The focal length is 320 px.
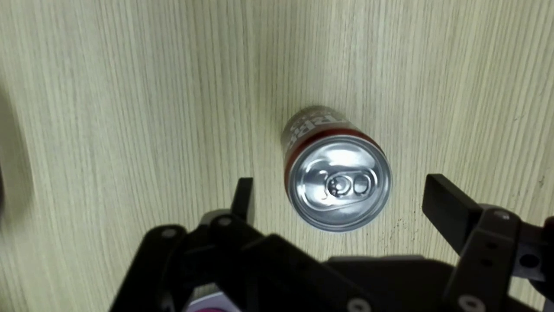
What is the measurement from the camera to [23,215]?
0.283m

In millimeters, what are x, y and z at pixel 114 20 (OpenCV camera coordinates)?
(-127, -101, 241)

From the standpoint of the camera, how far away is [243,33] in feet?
0.804

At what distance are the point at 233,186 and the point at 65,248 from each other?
169 mm

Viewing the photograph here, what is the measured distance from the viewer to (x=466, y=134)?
0.269 metres

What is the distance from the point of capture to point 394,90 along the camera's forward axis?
0.849 feet

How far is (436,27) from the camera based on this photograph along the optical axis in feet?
0.808

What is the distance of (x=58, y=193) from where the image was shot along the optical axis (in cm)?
27.8

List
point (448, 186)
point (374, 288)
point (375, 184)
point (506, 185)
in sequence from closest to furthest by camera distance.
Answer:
point (374, 288), point (448, 186), point (375, 184), point (506, 185)

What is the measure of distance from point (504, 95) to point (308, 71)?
0.164 metres

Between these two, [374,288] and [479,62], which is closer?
[374,288]

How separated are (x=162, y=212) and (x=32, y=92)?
0.465 ft

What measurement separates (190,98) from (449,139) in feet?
0.723

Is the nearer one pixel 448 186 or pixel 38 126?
pixel 448 186

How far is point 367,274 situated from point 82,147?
0.870 feet

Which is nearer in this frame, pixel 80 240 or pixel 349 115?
pixel 349 115

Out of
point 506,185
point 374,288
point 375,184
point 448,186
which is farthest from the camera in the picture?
point 506,185

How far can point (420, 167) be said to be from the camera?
276 millimetres

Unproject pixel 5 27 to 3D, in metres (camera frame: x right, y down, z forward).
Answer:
(-0.209, -0.095, 0.242)

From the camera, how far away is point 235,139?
0.877 feet

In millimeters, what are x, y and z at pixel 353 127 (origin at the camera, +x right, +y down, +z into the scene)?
(42, -15, 182)

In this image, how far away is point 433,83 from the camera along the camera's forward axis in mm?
257

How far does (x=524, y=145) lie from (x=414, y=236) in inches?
4.78
